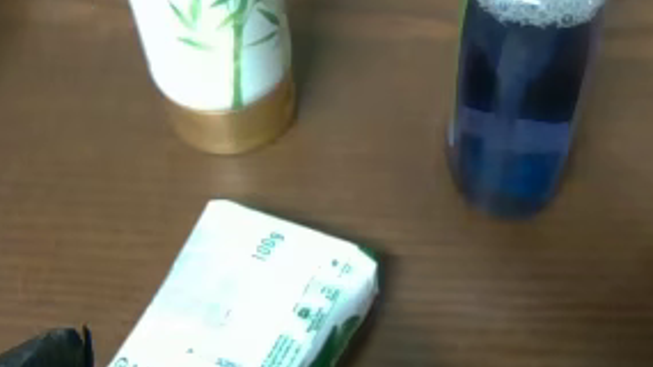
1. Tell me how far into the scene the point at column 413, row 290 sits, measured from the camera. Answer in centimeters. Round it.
I'd estimate 24 centimeters.
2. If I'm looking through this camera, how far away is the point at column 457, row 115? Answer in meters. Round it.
I'd estimate 0.24 meters.
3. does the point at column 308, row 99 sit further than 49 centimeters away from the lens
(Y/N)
N.
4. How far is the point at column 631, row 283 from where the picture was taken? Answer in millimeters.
That's 236 millimeters.
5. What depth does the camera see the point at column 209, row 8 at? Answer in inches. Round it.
Somewhere near 9 inches.
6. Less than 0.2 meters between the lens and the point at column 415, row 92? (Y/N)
N.
